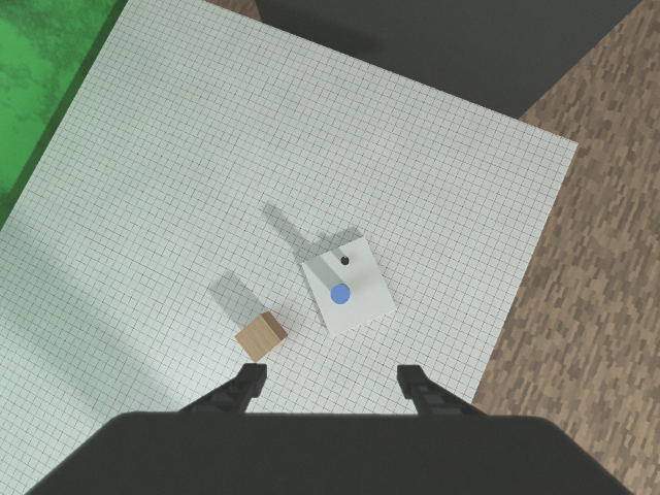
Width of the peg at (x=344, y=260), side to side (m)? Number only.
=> 0.010
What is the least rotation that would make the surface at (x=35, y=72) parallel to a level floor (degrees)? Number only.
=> 90
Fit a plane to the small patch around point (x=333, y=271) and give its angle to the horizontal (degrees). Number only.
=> 0
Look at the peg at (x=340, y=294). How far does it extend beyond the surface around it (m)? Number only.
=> 0.061
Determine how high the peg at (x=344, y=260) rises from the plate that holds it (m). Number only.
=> 0.013
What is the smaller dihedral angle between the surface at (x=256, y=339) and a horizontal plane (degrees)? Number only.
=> 0
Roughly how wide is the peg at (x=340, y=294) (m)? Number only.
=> 0.020
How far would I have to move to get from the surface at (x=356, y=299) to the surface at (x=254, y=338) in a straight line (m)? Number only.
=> 0.126
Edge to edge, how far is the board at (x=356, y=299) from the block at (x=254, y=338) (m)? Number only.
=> 0.049
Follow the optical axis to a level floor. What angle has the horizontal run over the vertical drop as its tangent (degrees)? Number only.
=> 7
